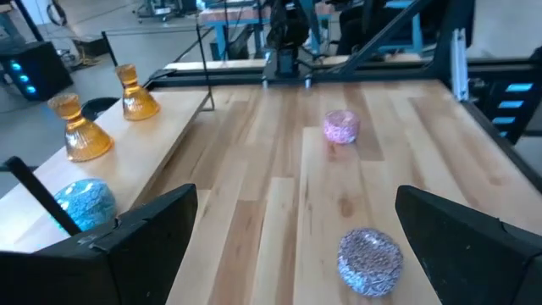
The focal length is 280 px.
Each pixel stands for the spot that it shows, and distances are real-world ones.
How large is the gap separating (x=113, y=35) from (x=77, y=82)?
1.511 metres

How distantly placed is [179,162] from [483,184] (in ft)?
1.549

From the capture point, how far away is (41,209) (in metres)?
0.344

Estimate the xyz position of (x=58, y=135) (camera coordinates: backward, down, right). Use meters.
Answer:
(-2.324, -0.169, -1.832)

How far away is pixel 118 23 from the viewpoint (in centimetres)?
492.4

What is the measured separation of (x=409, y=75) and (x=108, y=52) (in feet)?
14.302

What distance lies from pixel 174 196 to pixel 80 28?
555.2 centimetres

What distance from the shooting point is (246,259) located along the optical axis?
320 mm

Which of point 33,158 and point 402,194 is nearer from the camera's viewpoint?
point 402,194

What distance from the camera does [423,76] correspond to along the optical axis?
2.238 ft

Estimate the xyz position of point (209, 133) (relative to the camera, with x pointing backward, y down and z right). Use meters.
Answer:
(-0.550, -0.045, -0.126)

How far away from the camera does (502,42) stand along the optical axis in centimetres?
303.0

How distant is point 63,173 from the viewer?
0.400 metres

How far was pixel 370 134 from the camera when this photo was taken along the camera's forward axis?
0.505 metres

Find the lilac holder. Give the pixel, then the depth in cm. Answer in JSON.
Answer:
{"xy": [371, 260], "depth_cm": 26.4}

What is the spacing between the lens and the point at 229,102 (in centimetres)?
66.0

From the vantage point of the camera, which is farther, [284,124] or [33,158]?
[33,158]
